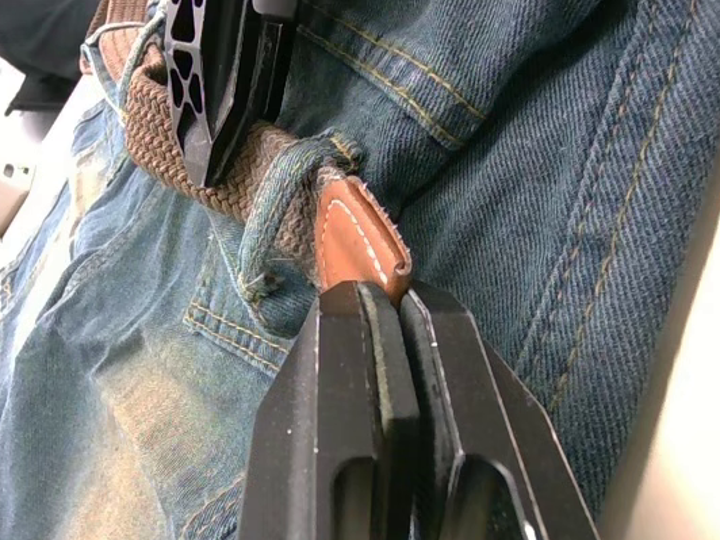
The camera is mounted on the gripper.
For pixel column 711, row 532 and pixel column 399, row 160, which is farther from the camera?
=> I think pixel column 399, row 160.
What distance separates pixel column 547, row 372 from the camera?
=> It's roughly 9.2 centimetres from the lens.
Quick check: how far is pixel column 711, row 532 from pixel column 547, row 372?
=> 3.1 centimetres or so.
Camera distance of pixel column 218, row 524?
=> I'd say 14.0 centimetres.
Judge whether pixel column 638, row 475 lies more than 3.8 centimetres away from the camera. Write 1 for yes and 0 for no.
=> 1
Distance between pixel column 43, row 330 and pixel column 218, row 524 please
=> 16.7 centimetres or so.
Estimate how far pixel column 399, row 160 lies from pixel column 126, row 223 in the physical scene.
=> My estimate is 20.7 centimetres.
